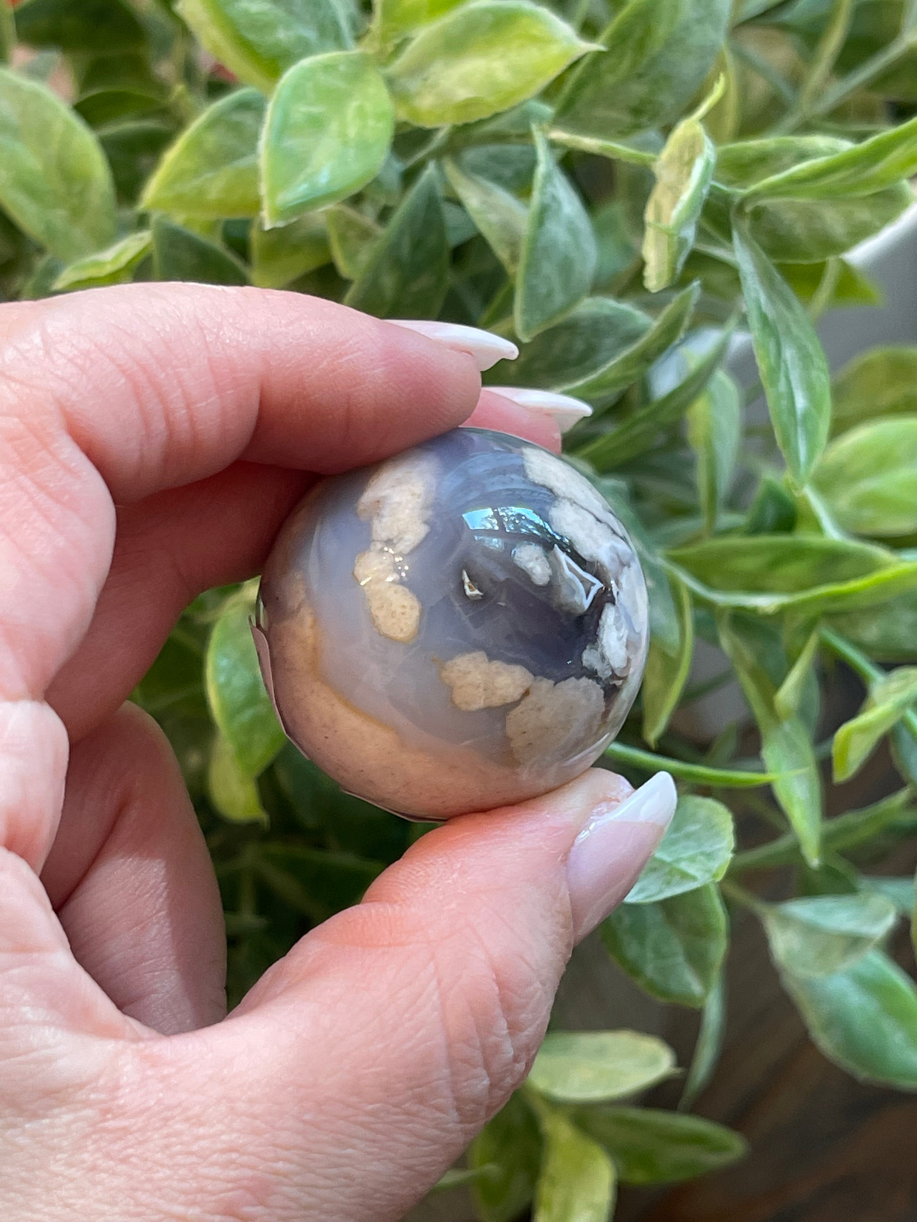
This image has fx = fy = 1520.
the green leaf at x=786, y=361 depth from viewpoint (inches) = 7
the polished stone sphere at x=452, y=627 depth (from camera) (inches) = 6
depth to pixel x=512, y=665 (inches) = 6
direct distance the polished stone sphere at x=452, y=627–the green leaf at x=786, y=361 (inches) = 2
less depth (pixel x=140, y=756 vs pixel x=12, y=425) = pixel x=12, y=425
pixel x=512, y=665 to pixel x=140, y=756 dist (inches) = 3
